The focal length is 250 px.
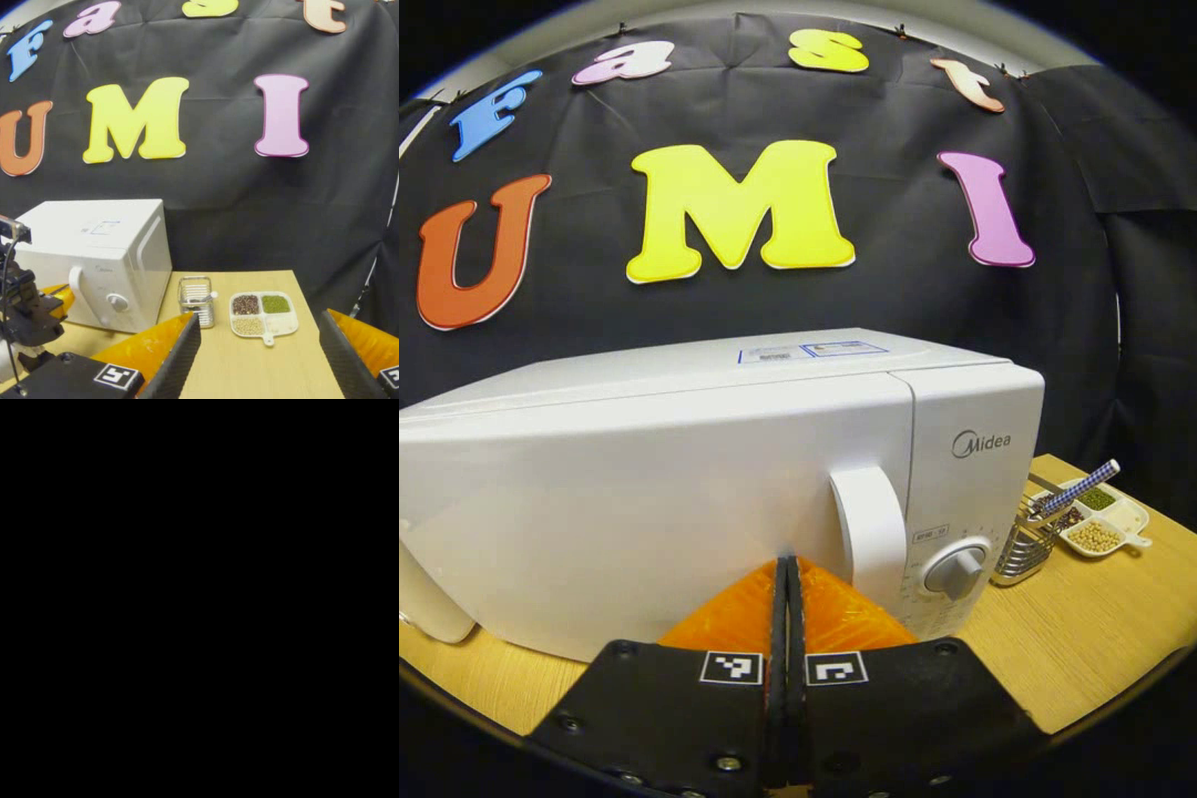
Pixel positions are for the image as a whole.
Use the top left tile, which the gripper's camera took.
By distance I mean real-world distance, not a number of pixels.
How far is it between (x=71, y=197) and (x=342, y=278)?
1.115 m

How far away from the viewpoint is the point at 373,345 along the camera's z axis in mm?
70

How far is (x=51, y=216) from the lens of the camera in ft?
1.974

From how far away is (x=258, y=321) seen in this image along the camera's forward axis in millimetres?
469

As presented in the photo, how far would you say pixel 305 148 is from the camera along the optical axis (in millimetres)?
706

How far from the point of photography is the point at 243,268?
2.733 ft

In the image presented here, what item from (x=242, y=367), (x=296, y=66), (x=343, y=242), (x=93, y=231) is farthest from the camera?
(x=343, y=242)

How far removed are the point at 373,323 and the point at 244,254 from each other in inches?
27.24

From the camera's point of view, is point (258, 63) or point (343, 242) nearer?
point (258, 63)

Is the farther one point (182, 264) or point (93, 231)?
point (182, 264)

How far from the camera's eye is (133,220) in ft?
1.763

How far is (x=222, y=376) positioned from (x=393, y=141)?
3.193 ft

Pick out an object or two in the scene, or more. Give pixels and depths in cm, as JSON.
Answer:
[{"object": "tabletop", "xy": [249, 391], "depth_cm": 29.8}]

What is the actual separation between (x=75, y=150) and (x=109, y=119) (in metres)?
0.162

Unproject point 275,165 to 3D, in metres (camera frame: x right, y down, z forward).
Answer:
(0.237, -0.126, 0.734)

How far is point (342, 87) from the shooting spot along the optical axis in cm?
64.2

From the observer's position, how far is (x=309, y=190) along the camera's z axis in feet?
2.428

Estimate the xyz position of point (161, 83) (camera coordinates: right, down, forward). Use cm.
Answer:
(-14.5, -43.7, 71.6)
